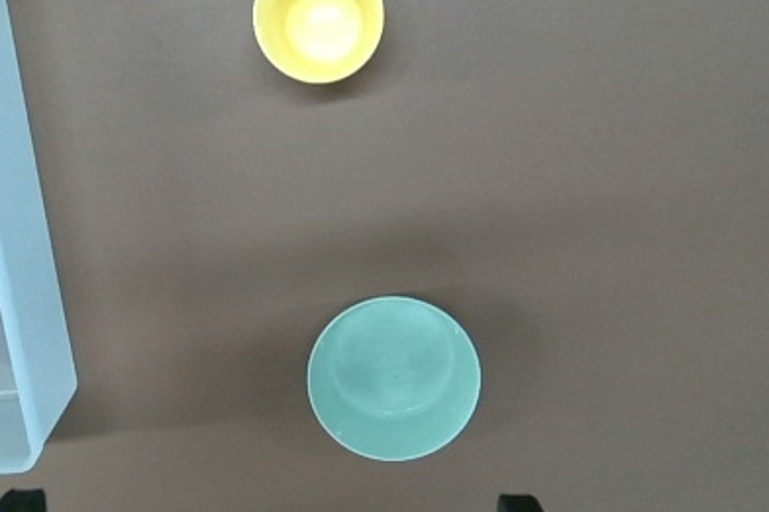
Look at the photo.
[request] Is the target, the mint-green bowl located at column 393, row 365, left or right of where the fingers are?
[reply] right
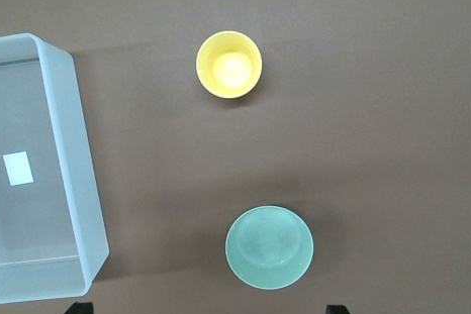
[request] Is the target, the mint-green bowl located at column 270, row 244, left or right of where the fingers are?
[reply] right
